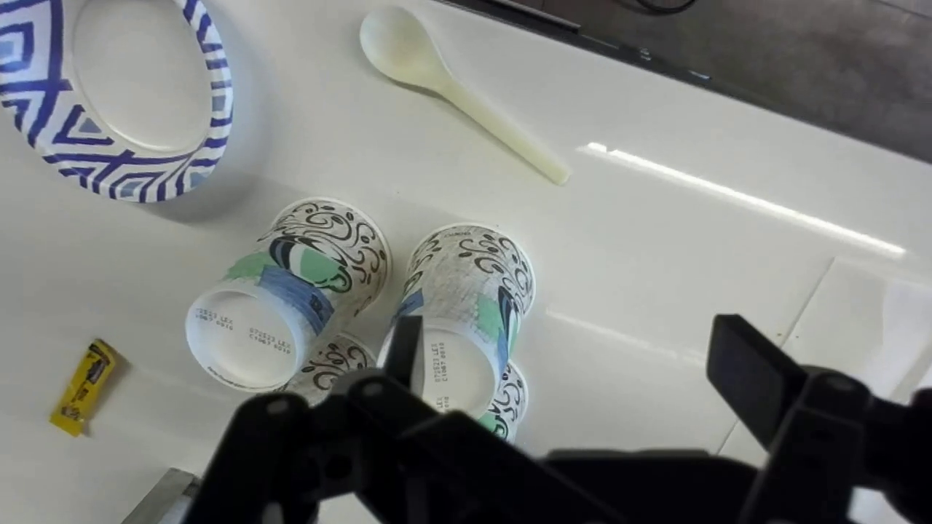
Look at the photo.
- With x counting up from the image's left edge, would assigning the cup's x to the yellow packet at pixel [79, 399] by mistake give an x that is too large or too small?
- too large
- If this photo were rotated 180 degrees, would the cup end up to the left or right of the yellow packet at pixel [79, 399]?
- left
- To set a cup down right next to the patterned dish at pixel [127, 172], which side of the image should it go on, right or left?
- left
- If the camera had to dodge the patterned dish at pixel [127, 172], which way should it dodge, left or right?
- right
